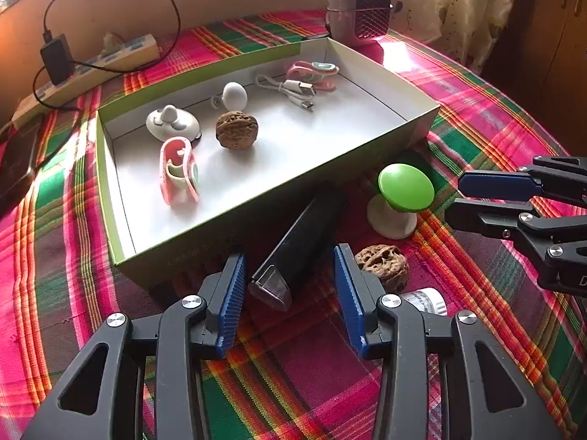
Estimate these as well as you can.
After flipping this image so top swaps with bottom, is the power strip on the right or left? Left
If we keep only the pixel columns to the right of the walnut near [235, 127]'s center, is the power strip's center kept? No
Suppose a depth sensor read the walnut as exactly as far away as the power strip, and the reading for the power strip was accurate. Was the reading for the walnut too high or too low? Too high
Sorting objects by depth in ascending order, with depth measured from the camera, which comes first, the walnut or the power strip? The walnut
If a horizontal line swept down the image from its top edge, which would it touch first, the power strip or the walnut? The power strip
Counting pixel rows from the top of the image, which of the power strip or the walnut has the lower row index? The power strip
